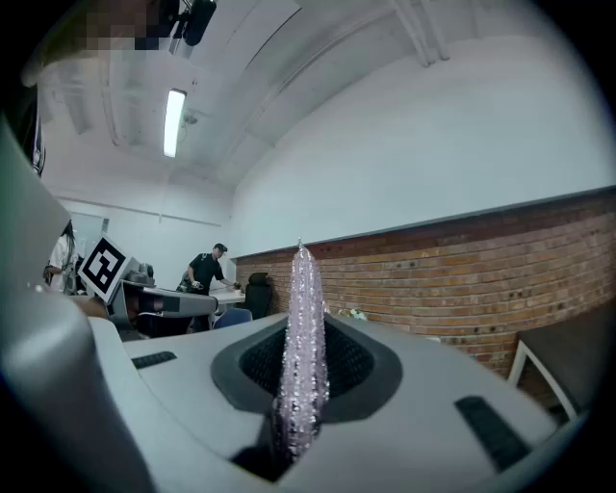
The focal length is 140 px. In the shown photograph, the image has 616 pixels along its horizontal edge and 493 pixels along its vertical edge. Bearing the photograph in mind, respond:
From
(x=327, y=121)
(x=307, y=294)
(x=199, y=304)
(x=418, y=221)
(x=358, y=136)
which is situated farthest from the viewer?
(x=327, y=121)

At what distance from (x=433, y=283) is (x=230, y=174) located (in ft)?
11.822

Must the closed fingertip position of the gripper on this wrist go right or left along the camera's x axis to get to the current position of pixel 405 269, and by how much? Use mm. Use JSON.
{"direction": "right", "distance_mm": 604}

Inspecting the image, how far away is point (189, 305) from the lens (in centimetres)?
15.7

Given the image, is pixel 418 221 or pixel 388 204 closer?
pixel 418 221

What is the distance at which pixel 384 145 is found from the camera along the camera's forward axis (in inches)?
32.77

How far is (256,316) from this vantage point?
1.597 meters

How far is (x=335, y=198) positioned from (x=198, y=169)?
3.152 m

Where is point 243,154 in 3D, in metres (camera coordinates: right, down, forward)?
(-1.179, -1.567, 2.203)

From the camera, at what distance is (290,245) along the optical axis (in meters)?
1.413

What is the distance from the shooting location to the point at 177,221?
2.288m

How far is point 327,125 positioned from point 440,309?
1.781 metres

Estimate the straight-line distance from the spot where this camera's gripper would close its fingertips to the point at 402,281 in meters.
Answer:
0.940

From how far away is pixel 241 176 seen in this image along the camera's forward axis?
9.245 feet

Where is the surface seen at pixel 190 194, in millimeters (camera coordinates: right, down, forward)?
(-2531, -1051, 2486)

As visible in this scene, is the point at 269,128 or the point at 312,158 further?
the point at 269,128

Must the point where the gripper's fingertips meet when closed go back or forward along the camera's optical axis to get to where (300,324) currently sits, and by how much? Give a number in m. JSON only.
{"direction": "back", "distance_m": 0.040}

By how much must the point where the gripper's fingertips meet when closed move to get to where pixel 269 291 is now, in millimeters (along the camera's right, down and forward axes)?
(-472, 510, 1553)

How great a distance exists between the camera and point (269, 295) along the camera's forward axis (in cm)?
163.3

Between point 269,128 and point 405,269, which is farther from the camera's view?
point 269,128

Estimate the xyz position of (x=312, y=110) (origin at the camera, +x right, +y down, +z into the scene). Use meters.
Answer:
(0.025, -1.665, 1.448)

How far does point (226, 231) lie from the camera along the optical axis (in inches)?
118.42

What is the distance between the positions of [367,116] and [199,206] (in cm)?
329.3

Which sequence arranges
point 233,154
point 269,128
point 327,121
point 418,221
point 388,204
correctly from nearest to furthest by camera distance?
point 418,221 → point 388,204 → point 327,121 → point 269,128 → point 233,154

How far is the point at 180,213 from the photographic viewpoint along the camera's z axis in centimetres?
233.3

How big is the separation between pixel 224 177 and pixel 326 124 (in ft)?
8.497

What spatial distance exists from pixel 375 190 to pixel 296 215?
763mm
